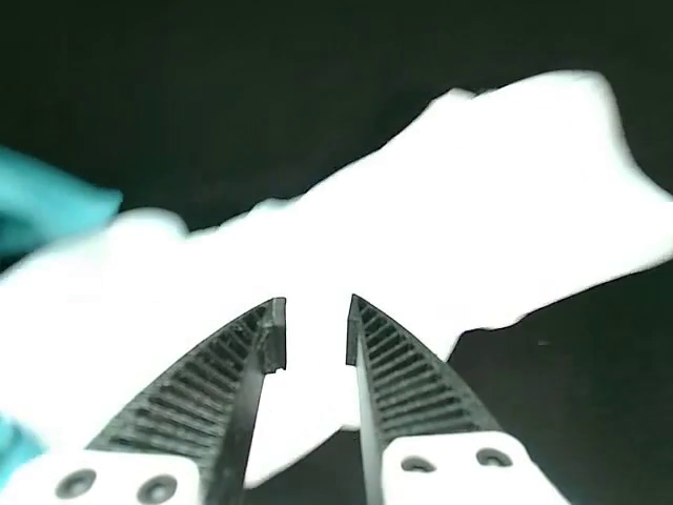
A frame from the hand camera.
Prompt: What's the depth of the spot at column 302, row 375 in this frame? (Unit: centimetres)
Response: 23.8 centimetres

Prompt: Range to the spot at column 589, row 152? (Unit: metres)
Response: 0.226 metres

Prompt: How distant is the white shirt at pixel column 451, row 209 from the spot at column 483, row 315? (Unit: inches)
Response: 2.1 inches

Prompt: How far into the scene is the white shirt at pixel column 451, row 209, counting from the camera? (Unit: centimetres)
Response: 23.5 centimetres

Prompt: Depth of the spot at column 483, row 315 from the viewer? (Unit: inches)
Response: 9.2 inches

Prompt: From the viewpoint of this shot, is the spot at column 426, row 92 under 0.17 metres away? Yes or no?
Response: No

